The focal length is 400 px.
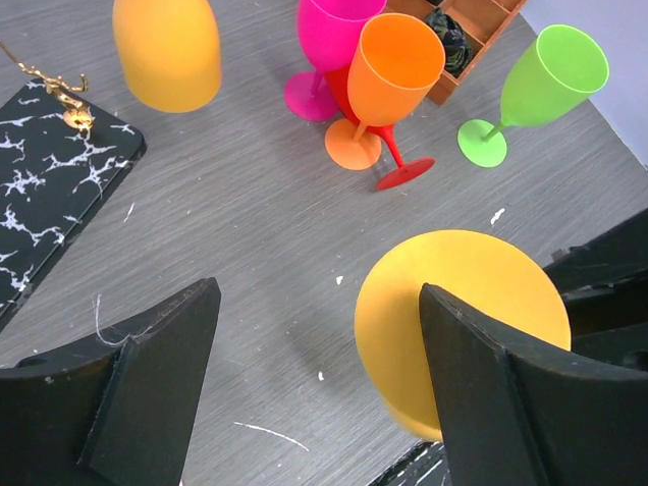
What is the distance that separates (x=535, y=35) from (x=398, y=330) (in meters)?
0.695

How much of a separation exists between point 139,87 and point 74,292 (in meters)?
0.214

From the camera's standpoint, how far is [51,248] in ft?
1.259

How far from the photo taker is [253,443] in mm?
387

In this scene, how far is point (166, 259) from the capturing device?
16.59 inches

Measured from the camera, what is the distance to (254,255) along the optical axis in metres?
0.442

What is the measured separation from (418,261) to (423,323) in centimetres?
2.5

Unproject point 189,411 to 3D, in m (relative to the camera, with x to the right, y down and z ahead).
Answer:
(-0.040, 0.050, 0.118)

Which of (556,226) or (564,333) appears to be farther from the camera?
(556,226)

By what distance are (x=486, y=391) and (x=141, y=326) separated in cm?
8.2

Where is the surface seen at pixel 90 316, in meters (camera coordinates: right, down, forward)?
(-0.230, 0.072, 0.390)

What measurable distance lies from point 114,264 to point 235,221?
132 mm

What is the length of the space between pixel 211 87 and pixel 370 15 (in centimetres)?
17.4

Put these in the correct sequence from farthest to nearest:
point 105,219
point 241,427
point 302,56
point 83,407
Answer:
point 302,56 > point 105,219 > point 241,427 > point 83,407

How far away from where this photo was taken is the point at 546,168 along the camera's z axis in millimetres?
565

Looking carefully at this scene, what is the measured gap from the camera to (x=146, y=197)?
0.436 m

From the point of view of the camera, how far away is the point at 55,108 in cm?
42.5

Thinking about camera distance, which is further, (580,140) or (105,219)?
(580,140)

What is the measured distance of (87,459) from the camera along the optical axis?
2.73 inches

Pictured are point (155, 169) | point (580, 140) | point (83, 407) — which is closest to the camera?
point (83, 407)

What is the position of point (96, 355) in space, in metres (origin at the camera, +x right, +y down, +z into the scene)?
(-0.045, 0.022, 0.078)

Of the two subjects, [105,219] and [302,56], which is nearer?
[105,219]

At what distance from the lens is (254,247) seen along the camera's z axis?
445 millimetres
